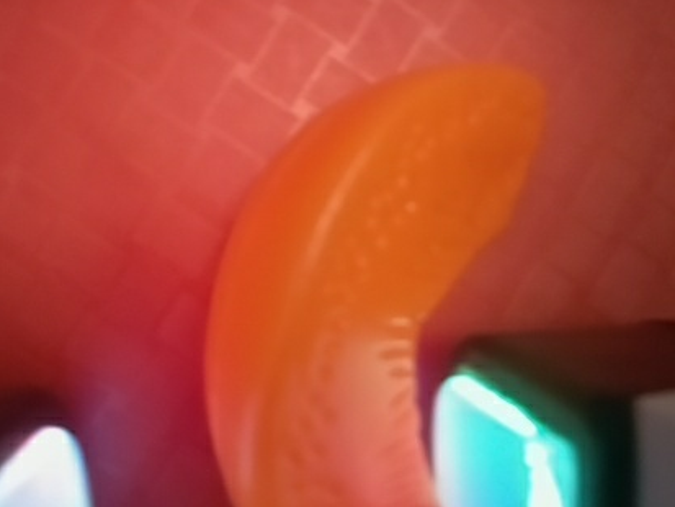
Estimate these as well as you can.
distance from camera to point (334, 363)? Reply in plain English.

The camera is 6.2 centimeters from point (334, 363).

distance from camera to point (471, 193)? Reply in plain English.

The camera is 6.8 centimeters from point (471, 193).

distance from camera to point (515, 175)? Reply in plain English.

The camera is 7.4 centimeters from point (515, 175).

